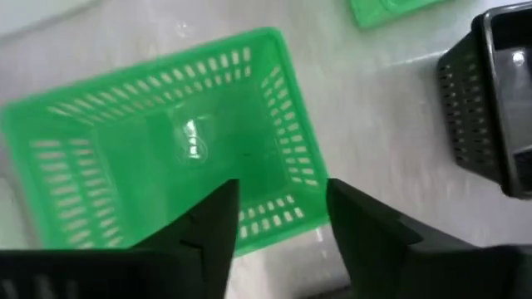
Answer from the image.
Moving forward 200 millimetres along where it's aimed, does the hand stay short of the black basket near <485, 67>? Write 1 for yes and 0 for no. 0
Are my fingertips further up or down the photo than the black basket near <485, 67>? Down
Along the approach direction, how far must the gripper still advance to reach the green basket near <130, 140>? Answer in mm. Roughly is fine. Approximately 87 millimetres
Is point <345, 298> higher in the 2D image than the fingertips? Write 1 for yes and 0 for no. 0
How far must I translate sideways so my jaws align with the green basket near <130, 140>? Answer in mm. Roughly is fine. 107 millimetres left
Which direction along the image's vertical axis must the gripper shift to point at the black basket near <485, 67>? Up
